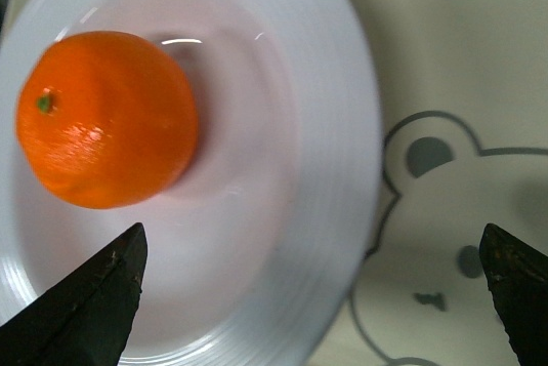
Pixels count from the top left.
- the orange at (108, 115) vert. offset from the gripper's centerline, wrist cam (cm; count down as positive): -0.5
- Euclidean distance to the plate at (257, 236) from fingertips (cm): 7.3
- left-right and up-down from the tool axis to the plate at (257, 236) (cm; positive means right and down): -1.4, 4.9
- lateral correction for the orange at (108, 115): left
